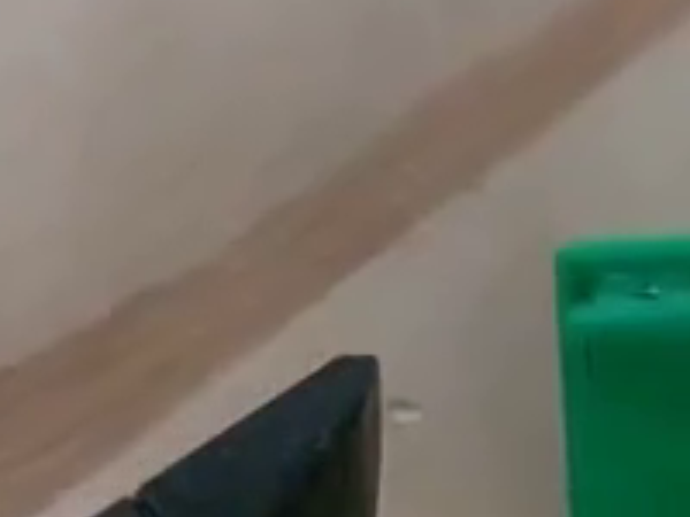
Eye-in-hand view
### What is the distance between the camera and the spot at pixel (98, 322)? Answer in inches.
5.1 inches

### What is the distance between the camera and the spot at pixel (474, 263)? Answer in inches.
4.7 inches

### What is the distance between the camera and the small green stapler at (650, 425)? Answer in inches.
4.2 inches

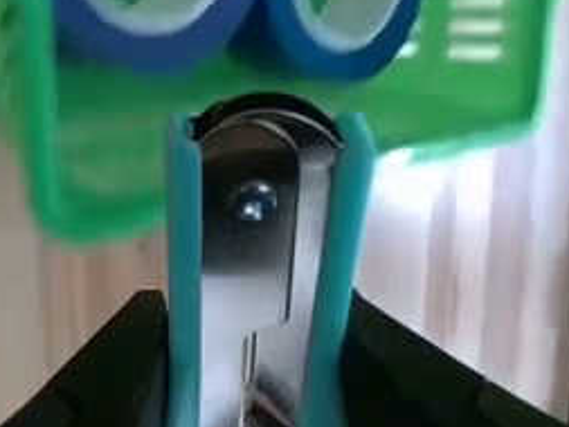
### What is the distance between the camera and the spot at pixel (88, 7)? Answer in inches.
5.5 inches

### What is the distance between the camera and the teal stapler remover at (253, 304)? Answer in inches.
3.6 inches

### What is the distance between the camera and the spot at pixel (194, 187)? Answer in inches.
3.2 inches

